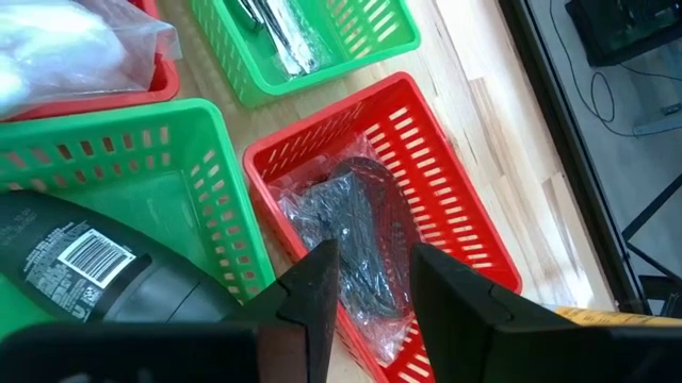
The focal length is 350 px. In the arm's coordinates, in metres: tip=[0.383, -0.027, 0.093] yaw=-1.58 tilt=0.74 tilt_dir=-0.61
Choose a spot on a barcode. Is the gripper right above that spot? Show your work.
Barcode: at (93, 255)
Spot straight below the gripper: (276, 262)
Gap right in the picture ~ -0.084 m
Gap up in the picture ~ 0.000 m
Picture right, in the arm's axes = (cos(yaw), sin(yaw)) = (cos(-1.58), sin(-1.58)) = (-0.009, -1.000)
Picture up, in the arm's axes = (-sin(yaw), cos(yaw)) = (1.000, -0.009)
Move = gap right * picture right + gap up * picture up = -0.084 * (-0.009, -1.000) + 0.000 * (1.000, -0.009) = (0.001, 0.084) m
Goal = tip + move = (0.383, -0.027) + (0.001, 0.084) = (0.384, 0.057) m
Distance to move = sqrt(0.001**2 + 0.084**2) = 0.084 m
Lined up (within 0.02 m)? 0.084 >= 0.02, so no
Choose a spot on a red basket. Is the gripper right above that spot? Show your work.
Red basket: at (385, 113)
Spot straight below the gripper: (276, 262)
Gap right in the picture ~ 0.055 m
Gap up in the picture ~ 0.092 m
Picture right, in the arm's axes = (cos(yaw), sin(yaw)) = (cos(-1.58), sin(-1.58)) = (-0.009, -1.000)
Picture up, in the arm's axes = (-sin(yaw), cos(yaw)) = (1.000, -0.009)
Move = gap right * picture right + gap up * picture up = 0.055 * (-0.009, -1.000) + 0.092 * (1.000, -0.009) = (0.092, -0.056) m
Goal = tip + move = (0.383, -0.027) + (0.092, -0.056) = (0.475, -0.083) m
Distance to move = sqrt(0.092**2 + (-0.056)**2) = 0.108 m
Lined up (within 0.02 m)? 0.108 >= 0.02, so no
